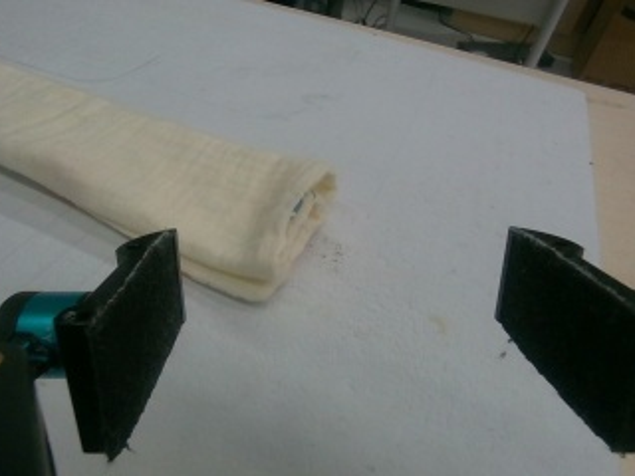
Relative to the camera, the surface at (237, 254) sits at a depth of 7.1in.
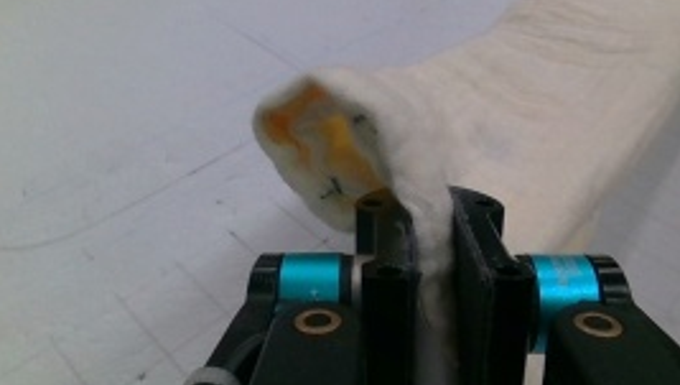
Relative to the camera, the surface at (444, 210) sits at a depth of 4.1in.
